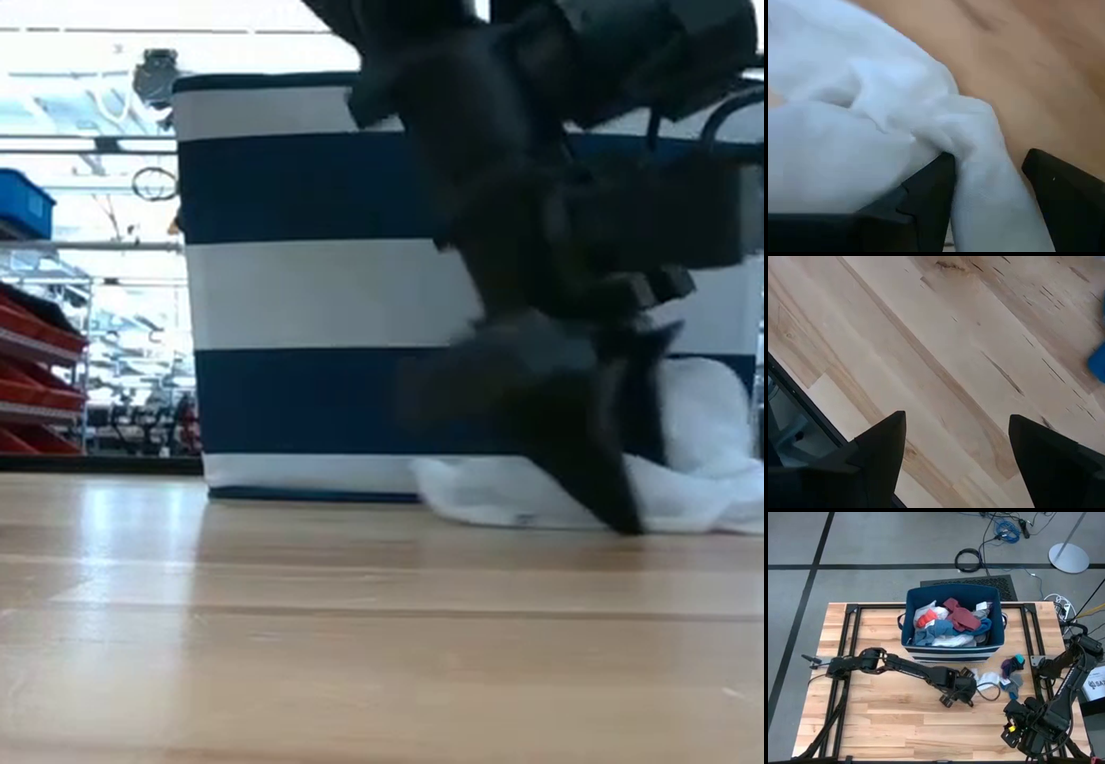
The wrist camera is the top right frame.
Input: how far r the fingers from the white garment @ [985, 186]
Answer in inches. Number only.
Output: 0.5
